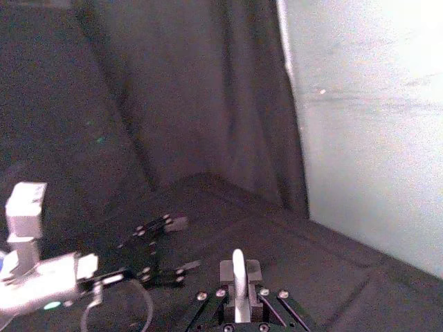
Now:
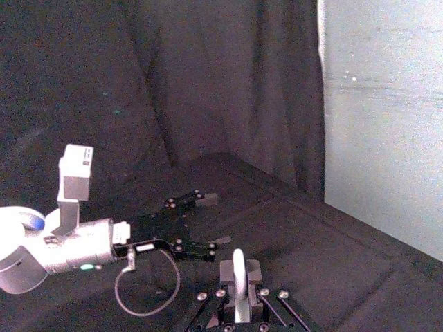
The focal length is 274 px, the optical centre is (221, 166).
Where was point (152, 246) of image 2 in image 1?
[120, 277]
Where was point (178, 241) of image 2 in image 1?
[145, 270]
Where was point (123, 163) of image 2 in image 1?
[103, 192]
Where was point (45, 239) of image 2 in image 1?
[4, 281]
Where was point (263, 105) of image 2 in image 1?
[239, 123]
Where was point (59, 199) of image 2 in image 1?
[11, 239]
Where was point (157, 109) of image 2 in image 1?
[133, 135]
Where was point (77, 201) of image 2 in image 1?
[31, 239]
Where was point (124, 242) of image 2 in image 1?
[90, 276]
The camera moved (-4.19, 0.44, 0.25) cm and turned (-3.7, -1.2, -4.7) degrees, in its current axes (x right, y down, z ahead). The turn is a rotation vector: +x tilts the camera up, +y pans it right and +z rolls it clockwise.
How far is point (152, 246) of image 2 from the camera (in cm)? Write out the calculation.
Same point in image 1: (120, 277)
Lens distortion: small
Without the rotation = (120, 277) rotated by (3.7, 1.2, 4.7) degrees = (121, 248)
Parallax in x = 121 - 152 = -31 px
Pixels from centre = 121 - 221 = -100 px
Depth = (focal length * move right - pixels from centre * move ahead) / parallax = (274 * (-4.19) - (-100) * 0.25) / (-31) = (-1148.06 - (-25)) / (-31) = -1123.06 / (-31) = 36.2 cm
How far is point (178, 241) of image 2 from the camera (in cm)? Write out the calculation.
Same point in image 1: (145, 270)
Lens distortion: small
Without the rotation = (145, 270) rotated by (3.7, 1.2, 4.7) degrees = (145, 244)
Parallax in x = 145 - 178 = -33 px
Pixels from centre = 145 - 221 = -76 px
Depth = (focal length * move right - pixels from centre * move ahead) / parallax = (274 * (-4.19) - (-76) * 0.25) / (-33) = (-1148.06 - (-19)) / (-33) = -1129.06 / (-33) = 34.2 cm
